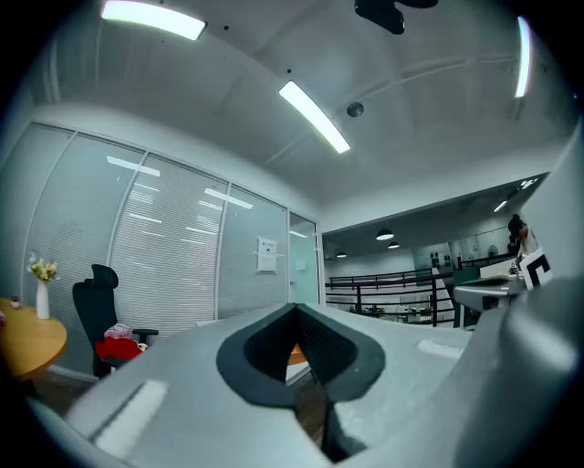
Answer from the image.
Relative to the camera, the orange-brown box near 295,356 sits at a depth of 2ft.
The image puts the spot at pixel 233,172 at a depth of 6ft.
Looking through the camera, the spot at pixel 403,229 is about 16ft away.
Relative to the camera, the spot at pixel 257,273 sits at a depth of 6ft.
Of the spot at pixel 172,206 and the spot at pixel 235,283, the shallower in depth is the spot at pixel 172,206.
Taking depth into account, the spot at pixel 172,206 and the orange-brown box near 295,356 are 5ft apart.
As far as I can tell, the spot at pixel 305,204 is 9ft from the camera.
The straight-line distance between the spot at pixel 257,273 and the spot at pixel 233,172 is 5ft.
